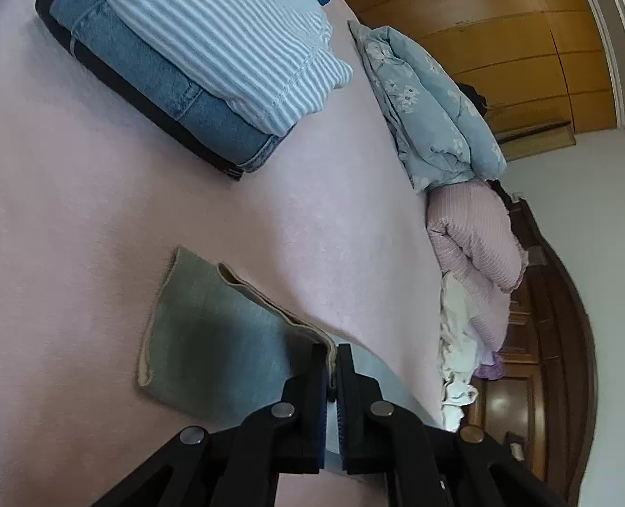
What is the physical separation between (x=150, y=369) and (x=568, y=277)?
5.450ft

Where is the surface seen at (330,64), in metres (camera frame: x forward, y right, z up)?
(0.183, 0.011, 0.142)

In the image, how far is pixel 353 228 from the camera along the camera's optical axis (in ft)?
1.326

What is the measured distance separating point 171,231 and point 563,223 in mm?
1989

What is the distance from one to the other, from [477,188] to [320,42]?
946 millimetres

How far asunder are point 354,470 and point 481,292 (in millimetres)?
985

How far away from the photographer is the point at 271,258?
0.844ft

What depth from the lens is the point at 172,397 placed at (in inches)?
5.95

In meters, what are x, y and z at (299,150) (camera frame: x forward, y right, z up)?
(0.335, -0.017, 0.124)

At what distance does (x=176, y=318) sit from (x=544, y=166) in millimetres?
2536

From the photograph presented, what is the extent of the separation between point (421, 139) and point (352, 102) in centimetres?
25.7

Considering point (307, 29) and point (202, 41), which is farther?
point (307, 29)

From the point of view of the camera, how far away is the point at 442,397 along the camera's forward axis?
2.109 ft

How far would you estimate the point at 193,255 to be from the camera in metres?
0.190

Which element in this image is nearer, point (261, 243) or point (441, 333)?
point (261, 243)

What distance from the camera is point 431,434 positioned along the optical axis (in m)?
0.065

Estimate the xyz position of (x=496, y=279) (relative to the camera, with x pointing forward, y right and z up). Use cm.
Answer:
(82.8, 61.4, -7.7)

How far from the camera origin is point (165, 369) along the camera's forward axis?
0.505 feet

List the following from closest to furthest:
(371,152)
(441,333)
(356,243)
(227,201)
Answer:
(227,201), (356,243), (371,152), (441,333)

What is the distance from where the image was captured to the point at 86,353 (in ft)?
0.382

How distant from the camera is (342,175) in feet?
1.361

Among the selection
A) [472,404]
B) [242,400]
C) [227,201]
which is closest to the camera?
[242,400]

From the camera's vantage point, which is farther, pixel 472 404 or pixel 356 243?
pixel 472 404
